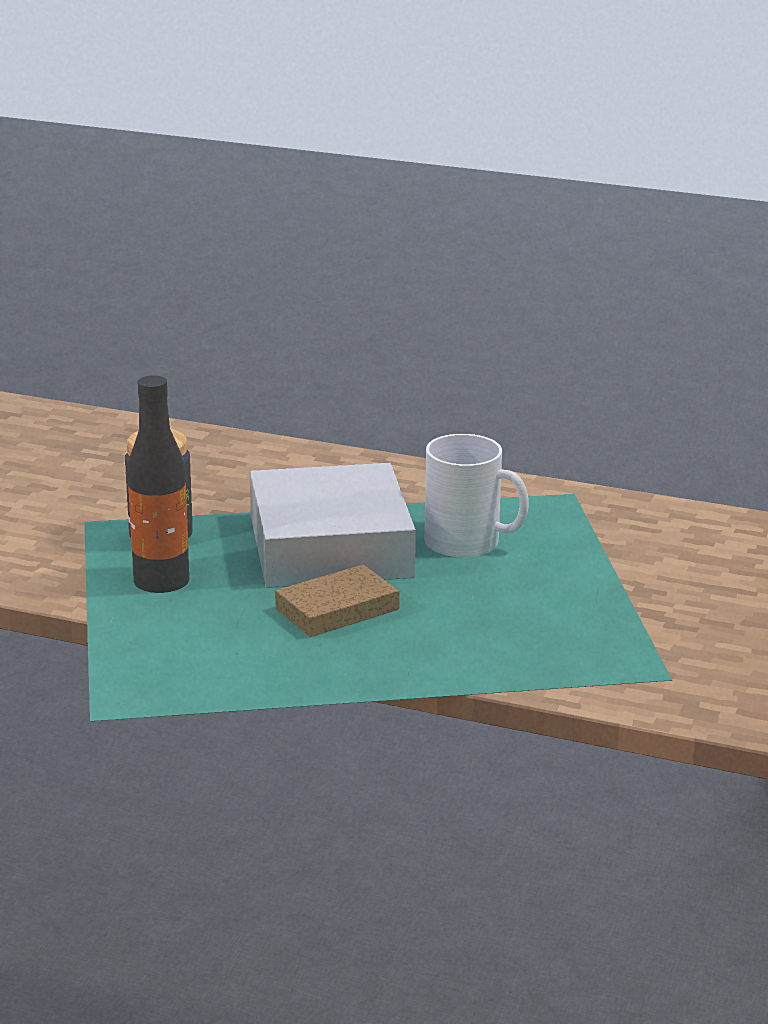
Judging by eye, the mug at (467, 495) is 218 cm from the camera.
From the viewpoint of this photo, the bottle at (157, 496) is 209 cm away.
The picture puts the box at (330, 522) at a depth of 216 cm.
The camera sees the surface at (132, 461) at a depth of 208 cm.
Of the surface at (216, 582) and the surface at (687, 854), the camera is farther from the surface at (687, 854).
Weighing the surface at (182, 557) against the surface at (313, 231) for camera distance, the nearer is the surface at (182, 557).
